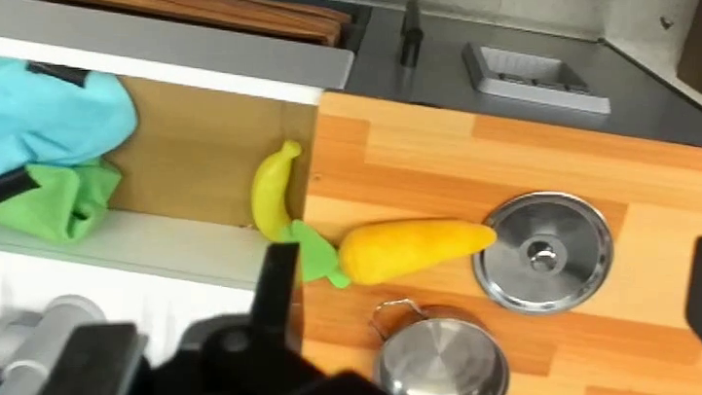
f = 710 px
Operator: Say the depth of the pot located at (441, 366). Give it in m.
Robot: 0.535 m.
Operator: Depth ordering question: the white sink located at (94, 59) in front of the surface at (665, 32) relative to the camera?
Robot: Yes.
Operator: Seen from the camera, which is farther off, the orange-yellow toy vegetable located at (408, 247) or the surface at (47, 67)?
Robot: The surface at (47, 67).
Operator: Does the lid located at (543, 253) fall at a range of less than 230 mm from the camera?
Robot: No.
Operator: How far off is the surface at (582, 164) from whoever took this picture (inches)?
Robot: 19.1 in.
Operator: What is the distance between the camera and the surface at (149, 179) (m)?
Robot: 0.621 m.
